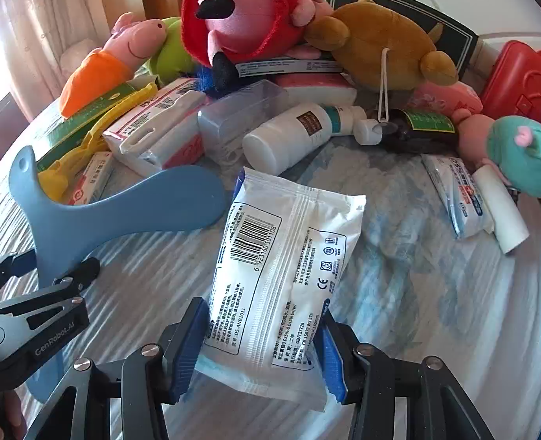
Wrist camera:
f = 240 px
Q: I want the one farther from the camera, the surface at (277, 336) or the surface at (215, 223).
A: the surface at (215, 223)
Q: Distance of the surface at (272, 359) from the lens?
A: around 9.5 centimetres
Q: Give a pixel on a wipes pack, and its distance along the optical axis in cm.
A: (283, 262), 10.7 centimetres
